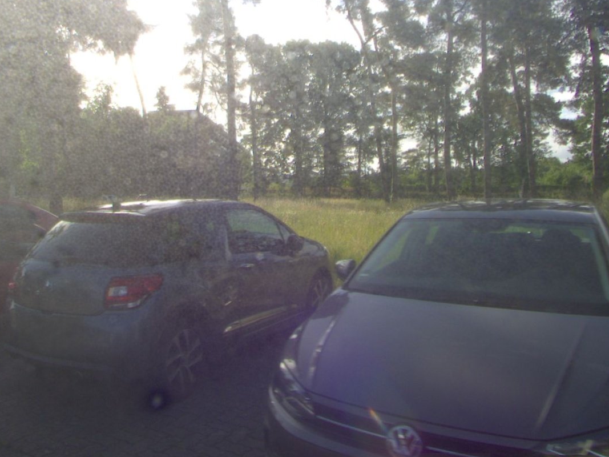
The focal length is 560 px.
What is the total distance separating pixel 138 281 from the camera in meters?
3.93

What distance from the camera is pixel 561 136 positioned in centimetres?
5002

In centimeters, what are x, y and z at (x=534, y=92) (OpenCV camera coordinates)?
(1982, -1140, 5104)

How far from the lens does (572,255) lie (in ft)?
13.0

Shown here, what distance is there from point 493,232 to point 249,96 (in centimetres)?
5281

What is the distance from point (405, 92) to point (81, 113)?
1680 inches

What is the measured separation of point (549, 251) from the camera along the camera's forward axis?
404 centimetres

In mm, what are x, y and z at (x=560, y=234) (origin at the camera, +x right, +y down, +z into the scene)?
(1572, 30, 3707)

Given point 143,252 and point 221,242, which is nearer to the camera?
point 143,252

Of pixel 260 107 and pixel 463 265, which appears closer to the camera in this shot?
pixel 463 265

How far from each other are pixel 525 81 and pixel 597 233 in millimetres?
54350

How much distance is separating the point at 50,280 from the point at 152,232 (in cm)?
82

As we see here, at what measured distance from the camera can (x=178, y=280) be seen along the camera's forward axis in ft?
13.7

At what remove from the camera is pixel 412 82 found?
56.7 m

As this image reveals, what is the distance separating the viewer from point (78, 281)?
3.90 m

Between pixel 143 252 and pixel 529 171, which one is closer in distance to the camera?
pixel 143 252

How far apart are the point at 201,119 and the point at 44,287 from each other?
5624 cm

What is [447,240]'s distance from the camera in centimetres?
436

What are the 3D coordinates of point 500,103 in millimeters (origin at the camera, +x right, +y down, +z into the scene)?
(17224, -10770, 51885)

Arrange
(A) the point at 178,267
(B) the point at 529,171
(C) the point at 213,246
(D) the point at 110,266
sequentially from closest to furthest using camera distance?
(D) the point at 110,266
(A) the point at 178,267
(C) the point at 213,246
(B) the point at 529,171

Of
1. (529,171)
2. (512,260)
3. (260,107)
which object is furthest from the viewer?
(260,107)

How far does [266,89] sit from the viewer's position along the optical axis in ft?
190

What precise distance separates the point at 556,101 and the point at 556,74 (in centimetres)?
207
